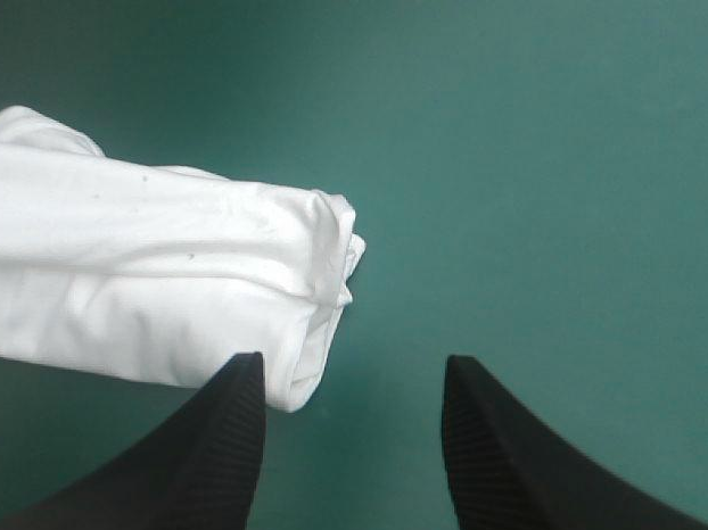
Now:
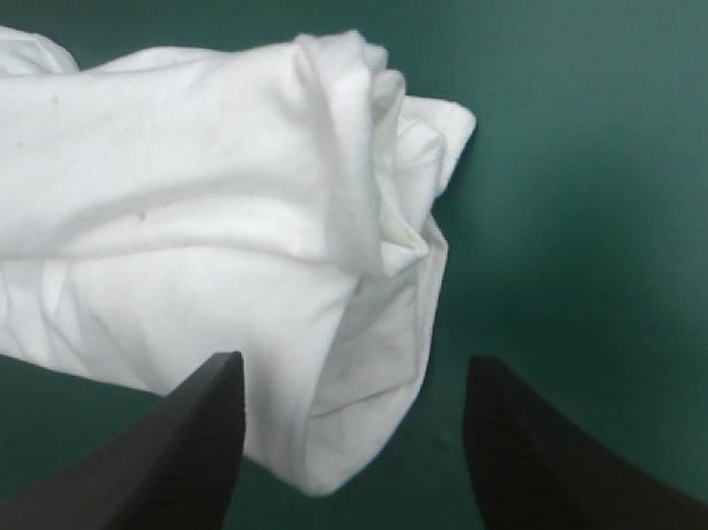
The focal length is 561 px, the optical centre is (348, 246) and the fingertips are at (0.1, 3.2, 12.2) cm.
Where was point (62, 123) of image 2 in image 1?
[147, 192]
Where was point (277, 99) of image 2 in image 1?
[301, 214]
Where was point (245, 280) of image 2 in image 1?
[256, 299]
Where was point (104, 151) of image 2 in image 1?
[186, 215]
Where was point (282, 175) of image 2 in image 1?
[291, 250]
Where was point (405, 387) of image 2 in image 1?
[313, 378]
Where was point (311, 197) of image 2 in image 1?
[300, 265]
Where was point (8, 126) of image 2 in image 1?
[88, 184]
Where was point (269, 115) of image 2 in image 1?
[295, 220]
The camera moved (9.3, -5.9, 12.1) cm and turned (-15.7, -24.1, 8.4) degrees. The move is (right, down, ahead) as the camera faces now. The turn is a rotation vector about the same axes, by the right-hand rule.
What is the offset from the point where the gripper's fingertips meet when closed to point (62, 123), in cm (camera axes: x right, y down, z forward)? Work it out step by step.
Match in image 1: (147, 192)
Lens distortion: small
Without the rotation = (147, 192) rotated by (15.7, 24.1, -8.4) degrees = (370, 49)
Disparity in x = 370 - 62 = 308 px
Pixels from centre = 370 - 348 = 22 px
Depth = (focal length * move right - pixels from centre * move ahead) / disparity = (561 * 9.3 - 22 * 12.1) / 308 = (5217.3 - 266.2) / 308 = 4951.1 / 308 = 16.1 cm
Right of the camera = (x - centre x) * depth / focal length = (62 - 348) * 16.1 / 561 = -8.2 cm
Down from the camera = (y - centre y) * depth / focal length = (123 - 246) * 16.1 / 561 = -3.5 cm
From the fingertips = (right, down, depth) - fingertips = (-8.2, -3.5, 16.1) - (0.1, 3.2, 12.2) = (-8.3, -6.7, 3.9) cm
If I closed now, would that point be between the fingertips? no
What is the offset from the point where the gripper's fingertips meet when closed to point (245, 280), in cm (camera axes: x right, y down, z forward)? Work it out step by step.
Match in image 1: (256, 299)
Lens distortion: small
Without the rotation = (256, 299) rotated by (15.7, 24.1, -8.4) degrees = (494, 137)
Disparity in x = 494 - 245 = 249 px
Pixels from centre = 494 - 348 = 146 px
Depth = (focal length * move right - pixels from centre * move ahead) / disparity = (561 * 9.3 - 146 * 12.1) / 249 = (5217.3 - 1766.6) / 249 = 3450.7 / 249 = 13.9 cm
Right of the camera = (x - centre x) * depth / focal length = (245 - 348) * 13.9 / 561 = -2.6 cm
Down from the camera = (y - centre y) * depth / focal length = (280 - 246) * 13.9 / 561 = 0.8 cm
From the fingertips = (right, down, depth) - fingertips = (-2.6, 0.8, 13.9) - (0.1, 3.2, 12.2) = (-2.7, -2.4, 1.7) cm
If I closed now, would that point be between the fingertips? no
